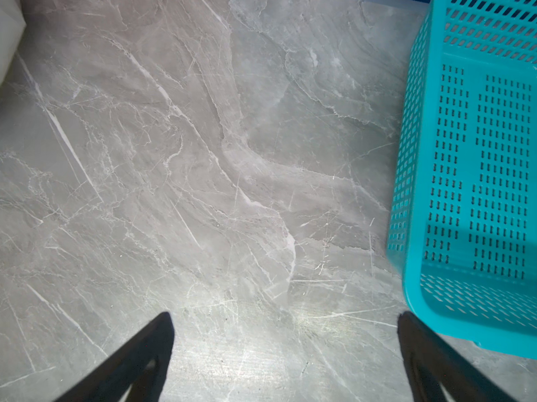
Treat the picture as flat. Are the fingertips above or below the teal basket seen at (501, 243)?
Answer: below
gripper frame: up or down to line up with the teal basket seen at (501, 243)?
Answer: down
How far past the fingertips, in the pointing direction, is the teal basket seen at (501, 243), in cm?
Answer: 17.4 cm
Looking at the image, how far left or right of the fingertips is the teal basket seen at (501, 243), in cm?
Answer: right by 27.6 cm
